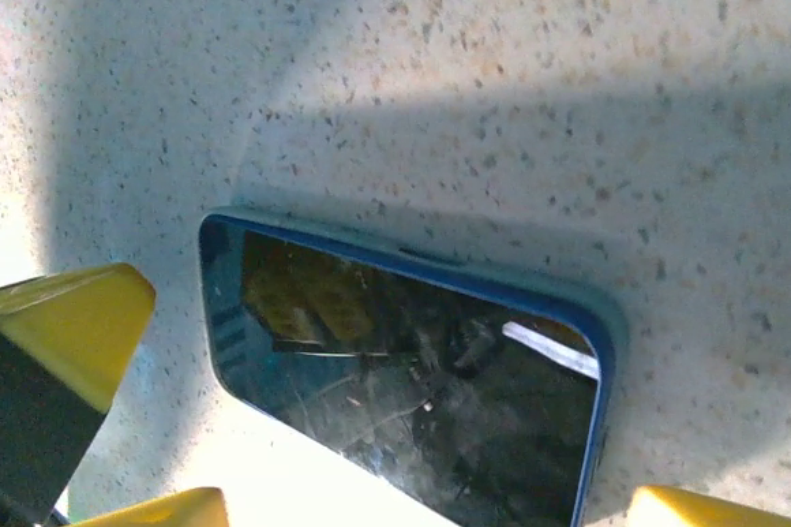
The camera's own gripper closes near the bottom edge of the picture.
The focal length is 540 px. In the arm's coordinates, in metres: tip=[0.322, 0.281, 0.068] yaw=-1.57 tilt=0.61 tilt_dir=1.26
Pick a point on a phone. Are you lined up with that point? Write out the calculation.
Phone: pixel (457, 380)
Where the gripper would land if lowered straight down: (530, 418)
Error right in the picture ≈ -0.020 m
Error up in the picture ≈ 0.005 m
Picture right, in the arm's axes = (cos(yaw), sin(yaw)) = (cos(-1.57), sin(-1.57)) = (0.001, -1.000)
Picture up, in the arm's axes = (-sin(yaw), cos(yaw)) = (1.000, 0.001)
Move = error right · picture right + error up · picture up = -0.020 · (0.001, -1.000) + 0.005 · (1.000, 0.001) = (0.005, 0.020) m
Goal = tip + move = (0.322, 0.281) + (0.005, 0.020) = (0.327, 0.301) m
Distance to move = √(0.005² + 0.020²) = 0.021 m
Lined up (within 0.02 m)? 0.021 ≥ 0.02, so no
